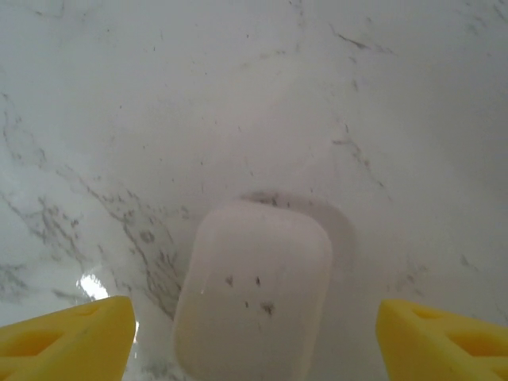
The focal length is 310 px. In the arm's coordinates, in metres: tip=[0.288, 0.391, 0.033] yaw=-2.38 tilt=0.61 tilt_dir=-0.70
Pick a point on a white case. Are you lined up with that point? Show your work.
White case: pixel (254, 290)
Going straight down, the gripper lands at: (258, 308)
Offset right in the picture ≈ -0.002 m
Offset up in the picture ≈ 0.006 m
Picture right, in the arm's axes = (cos(yaw), sin(yaw)) = (cos(-2.38), sin(-2.38)) = (-0.724, -0.690)
Picture up, in the arm's axes = (-sin(yaw), cos(yaw)) = (0.690, -0.724)
Move = offset right × picture right + offset up × picture up = -0.002 × (-0.724, -0.690) + 0.006 × (0.690, -0.724) = (0.006, -0.003) m
New position = tip + move = (0.288, 0.391) + (0.006, -0.003) = (0.294, 0.388) m
Distance to move = √(0.006² + (-0.003)²) = 0.007 m
Lined up (within 0.02 m)? 0.007 < 0.02, so yes
